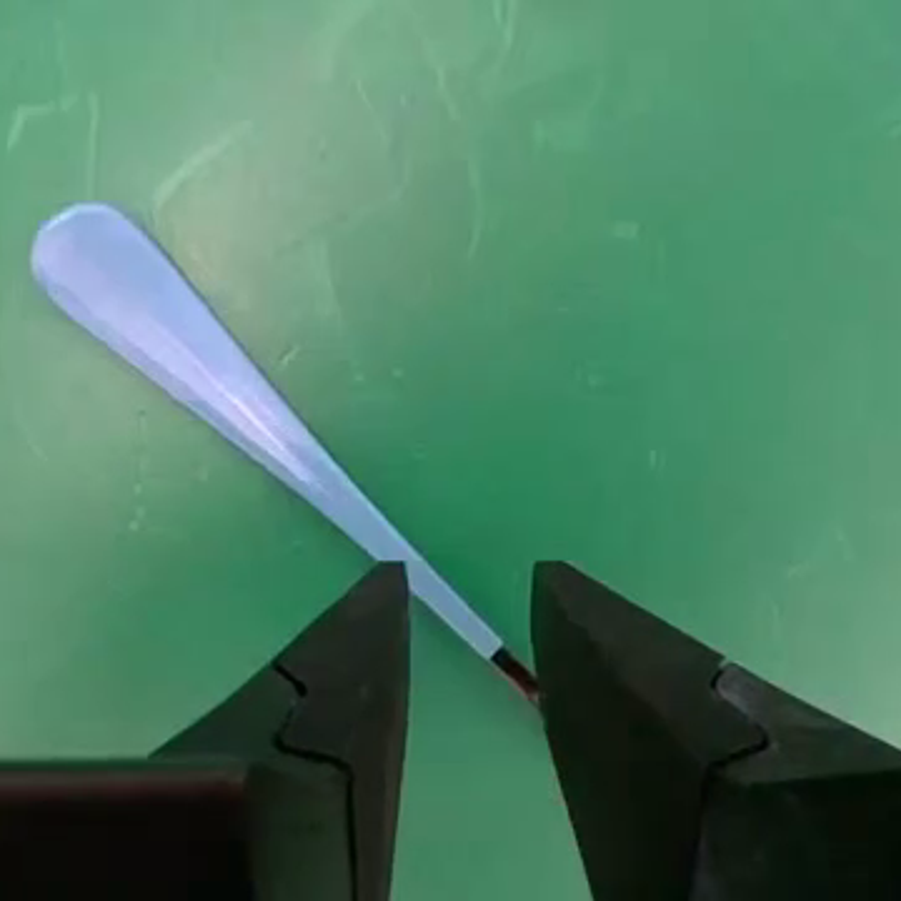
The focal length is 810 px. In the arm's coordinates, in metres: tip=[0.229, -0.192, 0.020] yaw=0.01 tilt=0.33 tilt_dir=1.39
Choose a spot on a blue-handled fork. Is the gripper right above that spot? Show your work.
Blue-handled fork: pixel (244, 404)
Going straight down, the gripper lands at: (449, 572)
Offset right in the image ~ -0.033 m
Offset up in the image ~ 0.027 m
Image right, in the arm's axes = (cos(yaw), sin(yaw)) = (cos(0.01), sin(0.01)) = (1.000, 0.010)
Image up, in the arm's axes = (-sin(yaw), cos(yaw)) = (-0.010, 1.000)
Move = offset right * image right + offset up * image up = -0.033 * (1.000, 0.010) + 0.027 * (-0.010, 1.000) = (-0.033, 0.027) m
Goal = tip + move = (0.229, -0.192) + (-0.033, 0.027) = (0.196, -0.165) m
Distance to move = sqrt((-0.033)**2 + 0.027**2) = 0.043 m
Lined up (within 0.02 m)? 0.043 >= 0.02, so no
